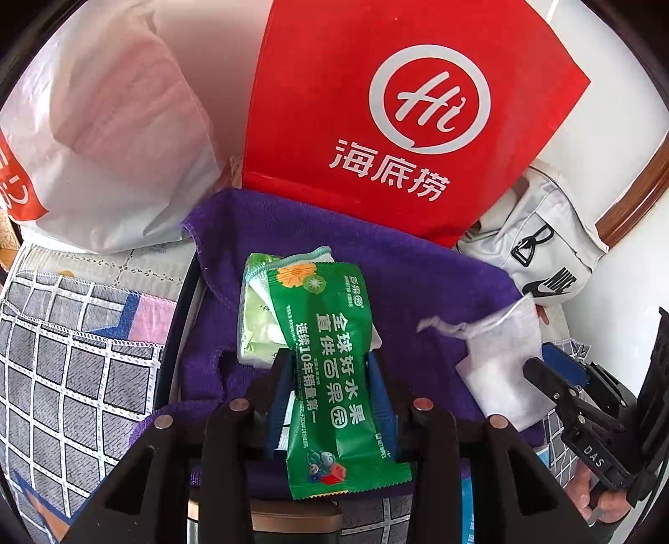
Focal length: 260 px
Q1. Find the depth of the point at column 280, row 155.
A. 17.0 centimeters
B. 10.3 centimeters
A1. A

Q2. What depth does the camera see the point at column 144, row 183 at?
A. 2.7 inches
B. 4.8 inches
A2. B

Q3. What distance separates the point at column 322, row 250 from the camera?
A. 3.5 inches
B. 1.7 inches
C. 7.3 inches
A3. C

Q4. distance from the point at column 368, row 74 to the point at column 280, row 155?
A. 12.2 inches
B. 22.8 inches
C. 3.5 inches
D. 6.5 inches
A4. C

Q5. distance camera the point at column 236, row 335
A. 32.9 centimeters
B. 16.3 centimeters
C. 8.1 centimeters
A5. B

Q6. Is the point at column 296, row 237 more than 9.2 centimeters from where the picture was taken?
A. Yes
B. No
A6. A

